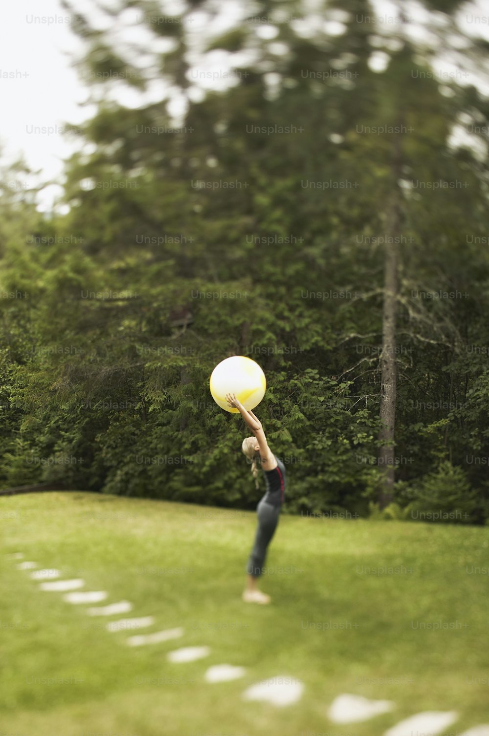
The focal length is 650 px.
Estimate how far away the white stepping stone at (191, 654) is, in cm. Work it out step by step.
Opposite edges: (167, 657), (209, 652)
True size ≈ 33.4 cm
Size in pixels = √((209 - 167)² + (657 - 652)²) = 42 px
Depth = focal length · true size / size in pixels = 650 · 33.4 / 42 = 516.9 cm
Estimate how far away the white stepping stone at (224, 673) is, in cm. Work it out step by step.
Opposite edges: (204, 675), (245, 671)
True size ≈ 29.9 cm
Size in pixels = √((245 - 204)² + (675 - 671)²) = 41 px
Depth = focal length · true size / size in pixels = 650 · 29.9 / 41 = 474.0 cm
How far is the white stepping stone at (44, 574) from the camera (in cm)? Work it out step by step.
Opposite edges: (30, 576), (61, 573)
True size ≈ 32.7 cm
Size in pixels = √((61 - 30)² + (576 - 573)²) = 31 px
Depth = focal length · true size / size in pixels = 650 · 32.7 / 31 = 685.6 cm
